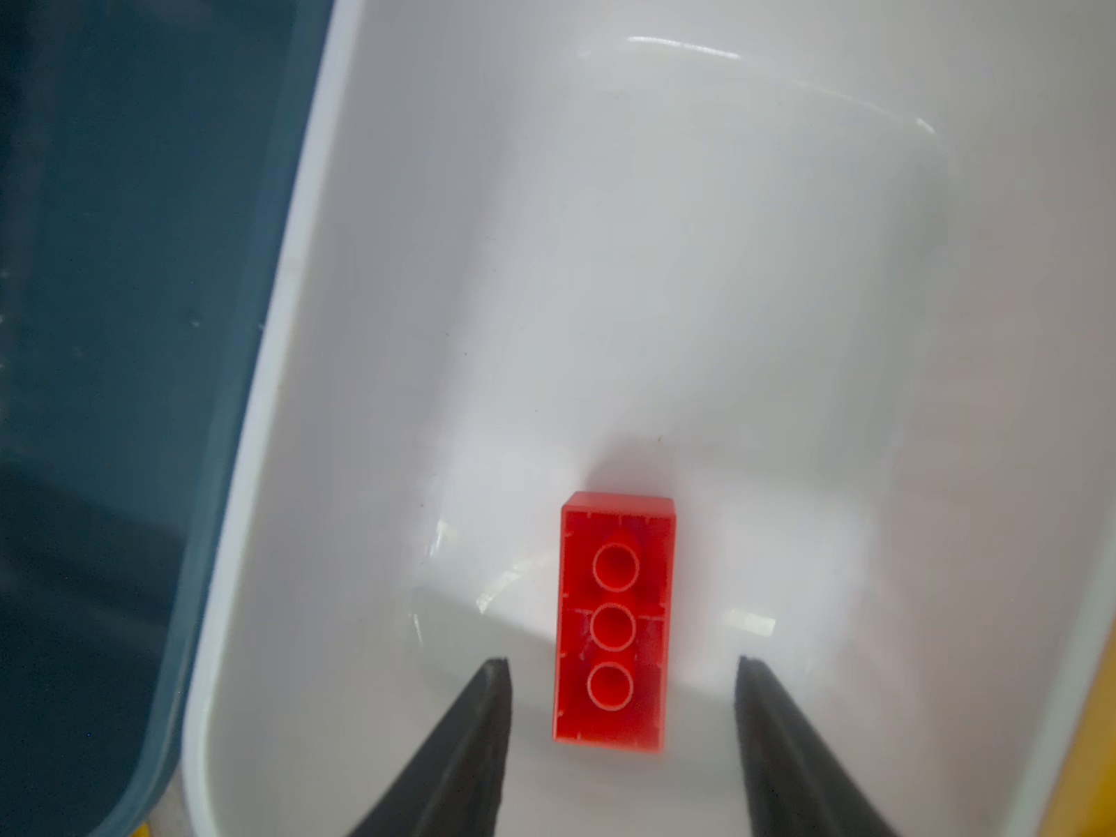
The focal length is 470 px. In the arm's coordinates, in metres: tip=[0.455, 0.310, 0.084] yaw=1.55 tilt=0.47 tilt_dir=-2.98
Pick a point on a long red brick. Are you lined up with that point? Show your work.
Long red brick: at (614, 623)
Where the gripper would land: (631, 611)
Error right in the picture ≈ -0.005 m
Error up in the picture ≈ -0.004 m
Picture right, in the arm's axes = (cos(yaw), sin(yaw)) = (cos(1.55), sin(1.55)) = (0.021, 1.000)
Picture up, in the arm's axes = (-sin(yaw), cos(yaw)) = (-1.000, 0.021)
Move = error right * picture right + error up * picture up = -0.005 * (0.021, 1.000) + (-0.004) * (-1.000, 0.021) = (0.004, -0.005) m
Goal = tip + move = (0.455, 0.310) + (0.004, -0.005) = (0.459, 0.305) m
Distance to move = sqrt(0.004^2 + (-0.005)^2) = 0.006 m
Lined up (within 0.02 m)? 0.006 < 0.02, so yes
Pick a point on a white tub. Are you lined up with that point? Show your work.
White tub: at (712, 291)
Where the gripper would land: (631, 611)
Error right in the picture ≈ 0.024 m
Error up in the picture ≈ 0.087 m
Picture right, in the arm's axes = (cos(yaw), sin(yaw)) = (cos(1.55), sin(1.55)) = (0.021, 1.000)
Picture up, in the arm's axes = (-sin(yaw), cos(yaw)) = (-1.000, 0.021)
Move = error right * picture right + error up * picture up = 0.024 * (0.021, 1.000) + 0.087 * (-1.000, 0.021) = (-0.086, 0.026) m
Goal = tip + move = (0.455, 0.310) + (-0.086, 0.026) = (0.369, 0.336) m
Distance to move = sqrt((-0.086)^2 + 0.026^2) = 0.090 m
Lined up (within 0.02 m)? 0.090 >= 0.02, so no
